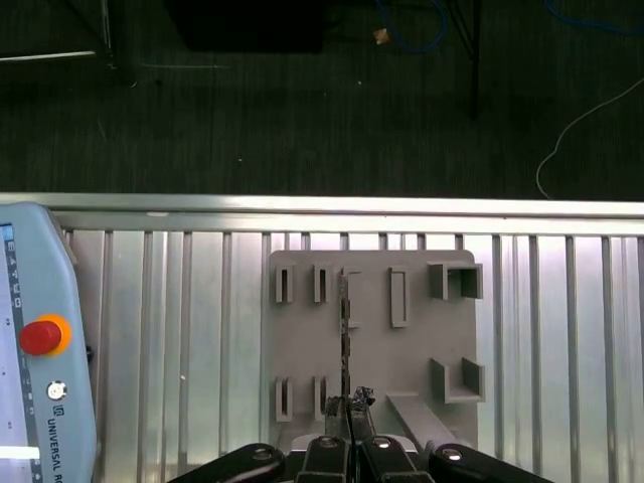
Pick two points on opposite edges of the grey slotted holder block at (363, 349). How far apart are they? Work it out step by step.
Actual size ≈ 20.7 cm
Edge pixels: (268, 351), (475, 347)
Apparent size = √((475 - 268)² + (351 - 347)²) = 207 px
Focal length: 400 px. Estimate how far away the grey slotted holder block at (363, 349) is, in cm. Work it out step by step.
Distance from the camera = focal length × actual size / apparent size = 400 × 20.7 / 207 = 40.0 cm
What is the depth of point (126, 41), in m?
1.239
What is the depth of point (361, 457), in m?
0.111
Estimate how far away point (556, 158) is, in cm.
127.2
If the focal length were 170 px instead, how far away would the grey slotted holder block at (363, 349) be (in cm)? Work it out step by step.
Distance from the camera = focal length × actual size / apparent size = 170 × 20.7 / 207 = 17.0 cm
